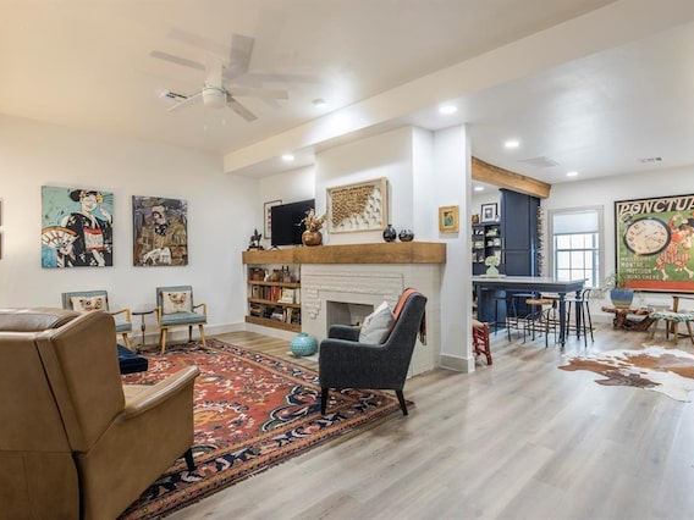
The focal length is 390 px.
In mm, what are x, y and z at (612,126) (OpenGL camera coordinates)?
(3122, 1570, -4474)

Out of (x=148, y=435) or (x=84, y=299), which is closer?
(x=148, y=435)

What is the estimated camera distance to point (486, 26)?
9.72 ft

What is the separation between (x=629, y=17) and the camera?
103 inches

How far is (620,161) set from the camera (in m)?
6.09

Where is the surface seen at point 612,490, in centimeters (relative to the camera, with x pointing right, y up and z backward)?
(141, -122, -203)

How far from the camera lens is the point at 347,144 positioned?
16.4ft

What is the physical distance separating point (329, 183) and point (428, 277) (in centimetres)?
196

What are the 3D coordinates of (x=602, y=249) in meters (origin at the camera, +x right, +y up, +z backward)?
(4.85, 0.20, -7.22)

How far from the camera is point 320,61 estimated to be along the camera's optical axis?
3512 mm

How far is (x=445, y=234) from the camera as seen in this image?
4.37 m

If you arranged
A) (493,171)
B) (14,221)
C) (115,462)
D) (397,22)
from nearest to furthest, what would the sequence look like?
(115,462) → (397,22) → (14,221) → (493,171)

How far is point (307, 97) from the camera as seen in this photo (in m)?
4.28

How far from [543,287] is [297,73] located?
13.4 feet

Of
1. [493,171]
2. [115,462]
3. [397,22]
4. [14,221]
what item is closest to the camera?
[115,462]

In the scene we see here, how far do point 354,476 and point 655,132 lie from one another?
530 centimetres

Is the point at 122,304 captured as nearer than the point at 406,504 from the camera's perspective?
No

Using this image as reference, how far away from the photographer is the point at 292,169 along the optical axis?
6450mm

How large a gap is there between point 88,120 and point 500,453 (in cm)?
583

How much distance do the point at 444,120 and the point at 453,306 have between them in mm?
2032

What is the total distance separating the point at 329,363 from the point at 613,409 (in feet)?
7.66

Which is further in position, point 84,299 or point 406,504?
point 84,299

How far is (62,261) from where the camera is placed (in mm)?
5245
